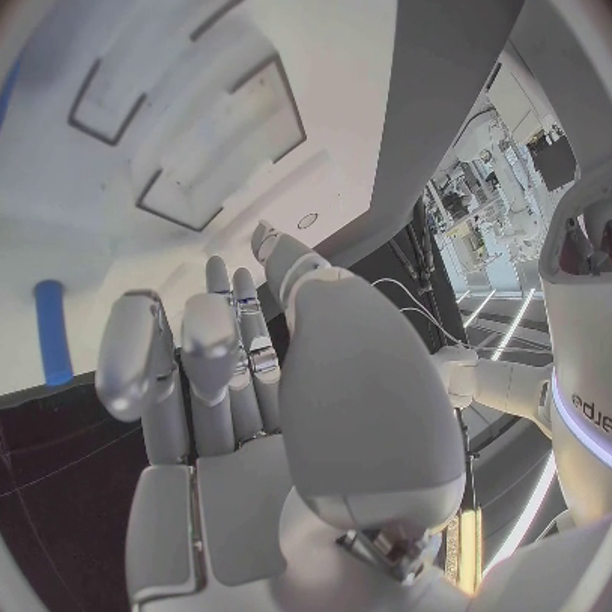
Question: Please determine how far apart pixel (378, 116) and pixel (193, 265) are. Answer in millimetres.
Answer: Estimated: 166 millimetres.

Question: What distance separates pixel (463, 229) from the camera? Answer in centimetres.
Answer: Close to 257.5 centimetres.

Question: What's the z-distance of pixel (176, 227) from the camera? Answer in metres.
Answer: I'd estimate 0.105 metres.

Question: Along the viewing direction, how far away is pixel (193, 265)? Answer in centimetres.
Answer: Somewhere near 14.9 centimetres.

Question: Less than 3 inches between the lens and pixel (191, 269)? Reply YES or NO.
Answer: NO

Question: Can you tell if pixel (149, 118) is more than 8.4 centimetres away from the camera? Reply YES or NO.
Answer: NO

